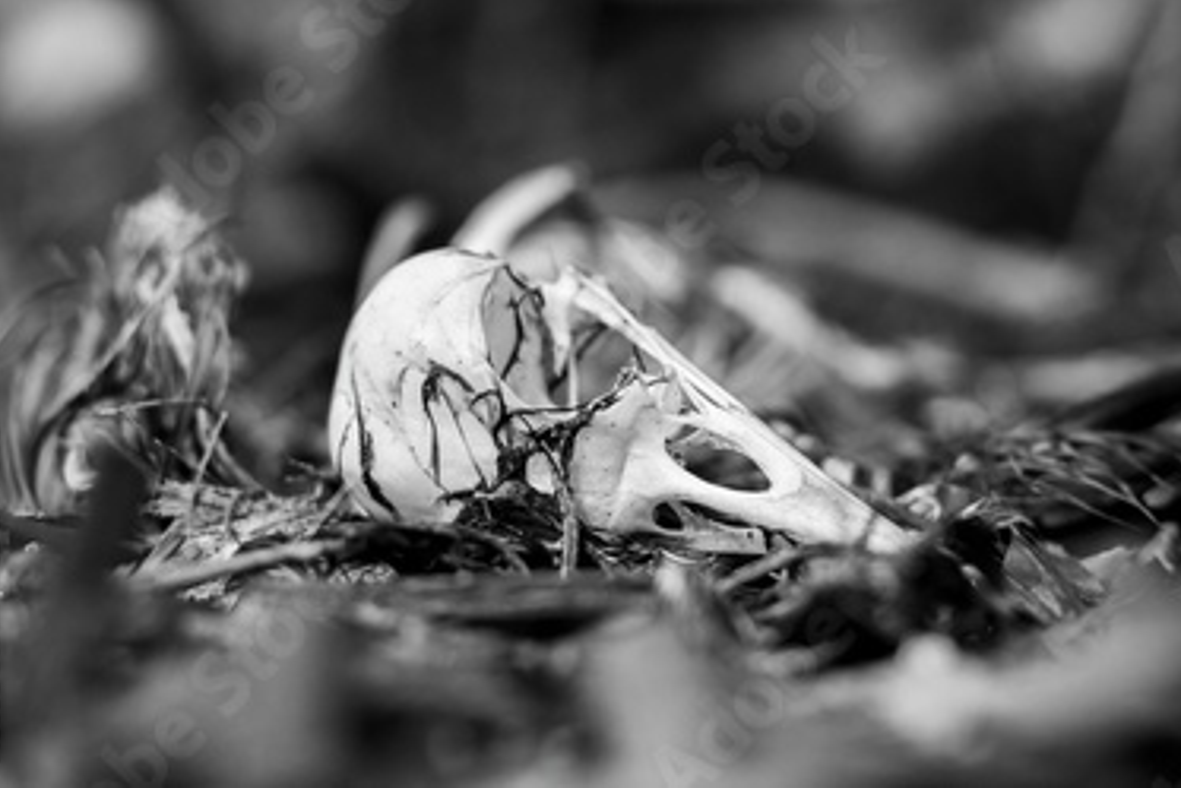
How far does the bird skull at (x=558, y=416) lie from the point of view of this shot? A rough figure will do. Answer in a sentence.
Along the camera's viewing axis, the bird skull at (x=558, y=416) is 0.14 meters out.

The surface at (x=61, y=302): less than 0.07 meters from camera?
No

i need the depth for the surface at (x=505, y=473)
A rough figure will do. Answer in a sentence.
Relative to the camera, the surface at (x=505, y=473) sits at a depth of 0.14 meters.

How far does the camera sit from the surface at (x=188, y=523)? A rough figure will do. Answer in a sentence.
Seen from the camera, the surface at (x=188, y=523) lies at a depth of 0.14 meters.

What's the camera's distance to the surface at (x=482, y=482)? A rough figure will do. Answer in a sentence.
The surface at (x=482, y=482) sits 0.14 meters from the camera.

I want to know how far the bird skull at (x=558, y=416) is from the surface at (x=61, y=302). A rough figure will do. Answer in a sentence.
The actual distance between the bird skull at (x=558, y=416) and the surface at (x=61, y=302) is close to 0.04 meters.

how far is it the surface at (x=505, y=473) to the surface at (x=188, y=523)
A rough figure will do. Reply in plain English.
Straight-line distance, the surface at (x=505, y=473) to the surface at (x=188, y=523): 0.02 meters.

